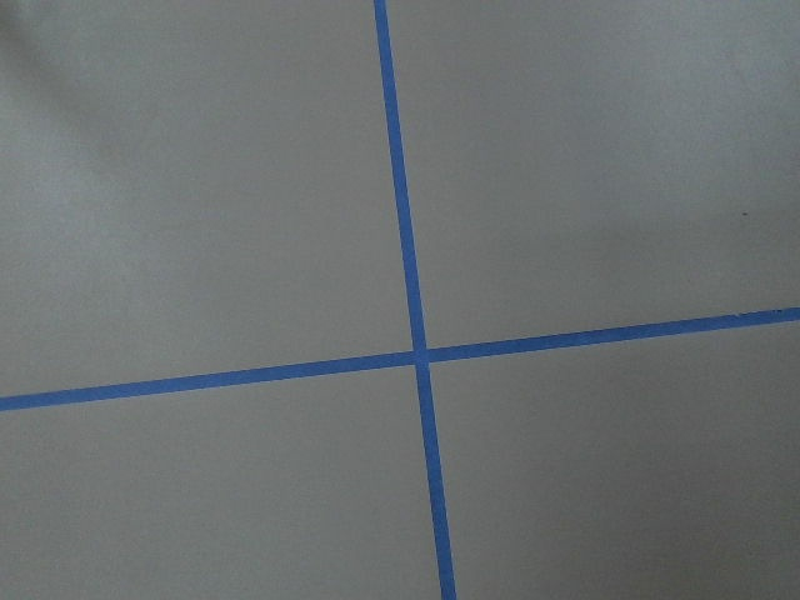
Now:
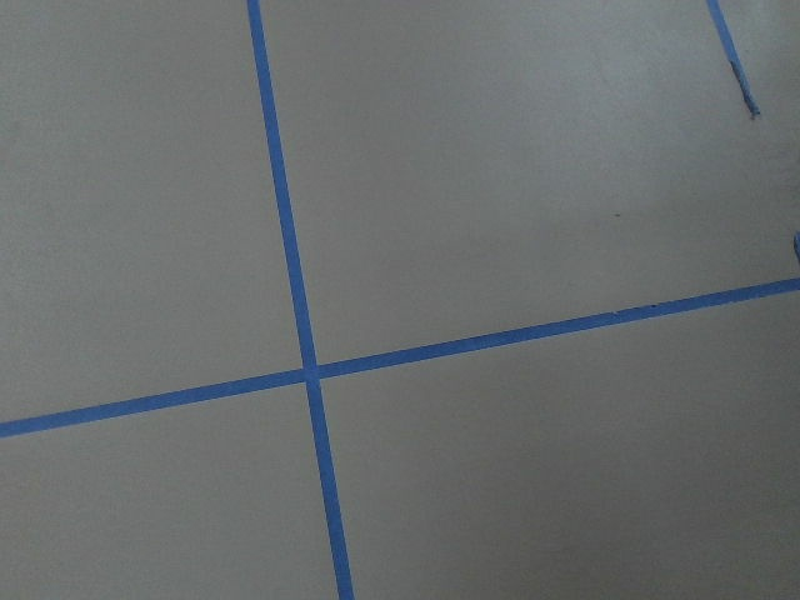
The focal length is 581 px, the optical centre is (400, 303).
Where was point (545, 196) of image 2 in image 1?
[668, 191]
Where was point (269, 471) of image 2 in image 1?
[376, 448]
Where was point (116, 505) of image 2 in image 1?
[233, 468]
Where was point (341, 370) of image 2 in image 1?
[450, 355]
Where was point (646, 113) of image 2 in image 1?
[781, 107]
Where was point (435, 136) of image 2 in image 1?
[555, 126]
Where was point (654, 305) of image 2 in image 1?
[780, 310]
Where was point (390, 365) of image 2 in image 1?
[499, 354]
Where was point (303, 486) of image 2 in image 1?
[408, 466]
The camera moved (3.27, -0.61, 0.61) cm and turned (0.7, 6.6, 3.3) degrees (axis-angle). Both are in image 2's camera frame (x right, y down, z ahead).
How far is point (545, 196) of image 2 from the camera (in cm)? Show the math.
In image 1: (668, 191)
Lens distortion: small
Without the rotation = (668, 191) rotated by (-0.7, -6.6, -3.3) degrees = (584, 190)
Shift in x = 584 − 545 = 39 px
Pixels from centre = 584 − 400 = 184 px
Depth = (focal length × move right − pixels from centre × move ahead) ÷ shift = (581 × 3.27 − 184 × 0.61) ÷ 39 = (1899.87 − 112.24) ÷ 39 = 1787.63 ÷ 39 = 45.8 cm
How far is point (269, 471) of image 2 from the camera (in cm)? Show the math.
In image 1: (376, 448)
Lens distortion: small
Without the rotation = (376, 448) rotated by (-0.7, -6.6, -3.3) degrees = (317, 460)
Shift in x = 317 − 269 = 48 px
Pixels from centre = 317 − 400 = -83 px
Depth = (focal length × move right − pixels from centre × move ahead) ÷ shift = (581 × 3.27 − (-83) × 0.61) ÷ 48 = (1899.87 − (-50.63)) ÷ 48 = 1950.5 ÷ 48 = 40.6 cm
